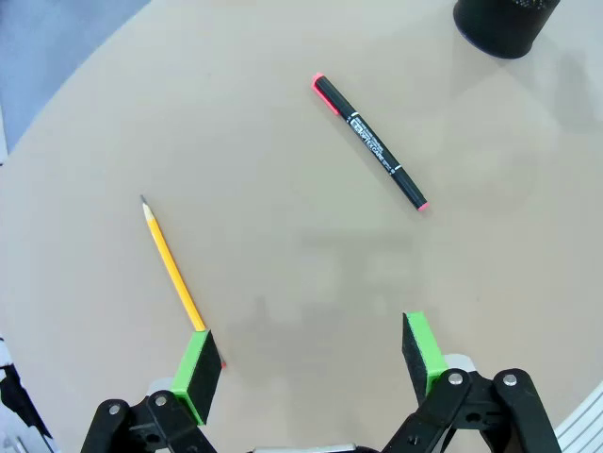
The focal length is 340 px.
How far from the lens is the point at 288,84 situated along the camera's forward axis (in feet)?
0.886

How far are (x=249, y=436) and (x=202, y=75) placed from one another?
1.046ft

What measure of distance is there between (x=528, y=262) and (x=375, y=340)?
134 mm

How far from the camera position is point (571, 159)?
224 mm

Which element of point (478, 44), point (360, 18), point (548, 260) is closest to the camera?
point (548, 260)

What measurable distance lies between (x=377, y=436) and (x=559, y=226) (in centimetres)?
22.1

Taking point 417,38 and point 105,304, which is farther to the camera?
point 105,304

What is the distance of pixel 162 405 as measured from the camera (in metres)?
0.092

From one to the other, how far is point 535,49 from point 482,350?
276 millimetres

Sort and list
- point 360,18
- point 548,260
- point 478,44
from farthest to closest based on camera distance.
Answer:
point 360,18, point 478,44, point 548,260

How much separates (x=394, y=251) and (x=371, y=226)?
2.4 centimetres

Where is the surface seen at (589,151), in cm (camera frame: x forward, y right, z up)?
(22.1, 25.4, 7.3)

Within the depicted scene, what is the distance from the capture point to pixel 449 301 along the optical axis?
23.3 centimetres

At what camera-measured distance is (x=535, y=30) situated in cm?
19.9

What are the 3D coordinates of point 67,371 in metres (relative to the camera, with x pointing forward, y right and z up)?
(0.281, -0.250, -0.146)

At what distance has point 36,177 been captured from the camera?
0.314 metres

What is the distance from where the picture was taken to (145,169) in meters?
0.285

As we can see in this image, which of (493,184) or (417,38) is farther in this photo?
(417,38)

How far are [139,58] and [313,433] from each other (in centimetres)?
39.4

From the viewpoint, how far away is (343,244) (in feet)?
0.819

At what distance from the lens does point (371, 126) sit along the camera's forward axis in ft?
0.837

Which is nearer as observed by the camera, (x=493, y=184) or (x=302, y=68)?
(x=493, y=184)

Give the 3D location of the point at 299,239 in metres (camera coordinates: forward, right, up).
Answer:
(0.255, -0.003, -0.004)
